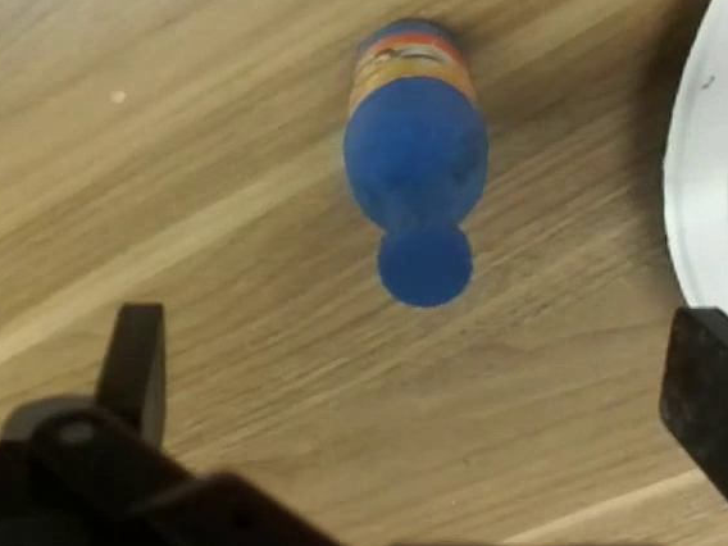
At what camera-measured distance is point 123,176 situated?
286mm

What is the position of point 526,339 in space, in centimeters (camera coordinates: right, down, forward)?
(5.1, 2.1, 31.2)

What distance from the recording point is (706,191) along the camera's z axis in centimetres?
26.0

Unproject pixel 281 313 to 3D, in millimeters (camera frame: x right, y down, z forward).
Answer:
(-28, 13, 310)

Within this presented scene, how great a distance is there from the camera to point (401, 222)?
0.580 ft

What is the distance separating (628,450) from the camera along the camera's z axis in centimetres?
33.3

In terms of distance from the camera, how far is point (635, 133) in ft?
0.90

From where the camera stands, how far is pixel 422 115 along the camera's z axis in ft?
0.66

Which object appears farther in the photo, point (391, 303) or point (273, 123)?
point (391, 303)

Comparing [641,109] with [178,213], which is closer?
[641,109]

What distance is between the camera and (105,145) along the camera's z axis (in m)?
0.28

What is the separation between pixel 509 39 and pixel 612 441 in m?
0.14

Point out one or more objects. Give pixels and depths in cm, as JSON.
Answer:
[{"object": "upright blue bottle", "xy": [415, 146], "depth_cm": 19.6}]

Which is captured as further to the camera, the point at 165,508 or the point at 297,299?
the point at 297,299

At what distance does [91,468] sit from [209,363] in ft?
0.71

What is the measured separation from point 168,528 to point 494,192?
21.0 cm

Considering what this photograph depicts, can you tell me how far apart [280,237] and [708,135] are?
12.4 centimetres

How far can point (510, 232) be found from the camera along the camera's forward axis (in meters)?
0.29
